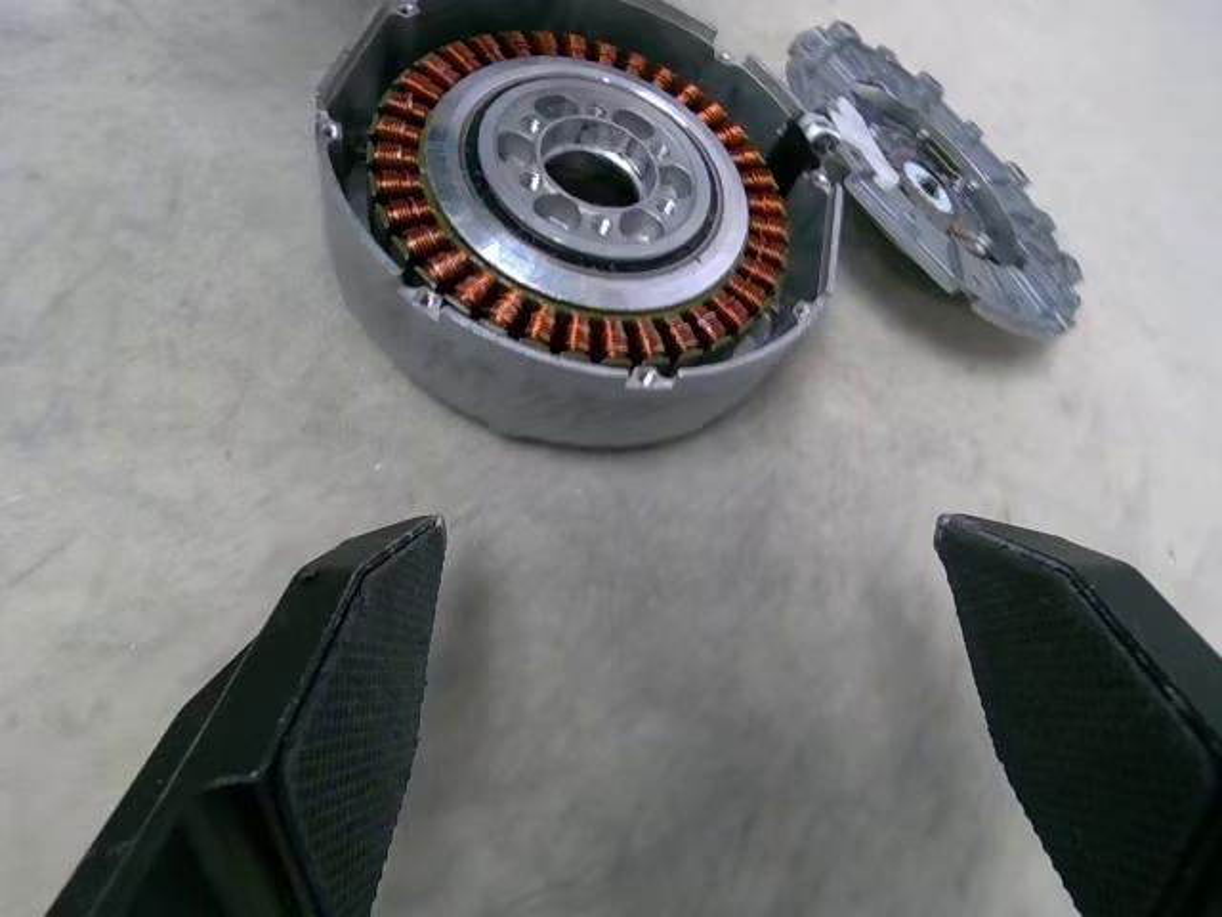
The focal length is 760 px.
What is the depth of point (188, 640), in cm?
9.4
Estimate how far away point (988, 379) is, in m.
0.161
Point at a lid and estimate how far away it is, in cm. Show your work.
Position in the image: (923, 172)
Edges: (796, 37), (1072, 326)
Span in the image = √((1072 − 796)² + (326 − 37)²) = 400 px
Physical span ≈ 8.3 cm
Distance = focal length × physical span ÷ span in the image = 760 × 8.3 ÷ 400 = 15.8 cm
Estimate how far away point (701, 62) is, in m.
0.146
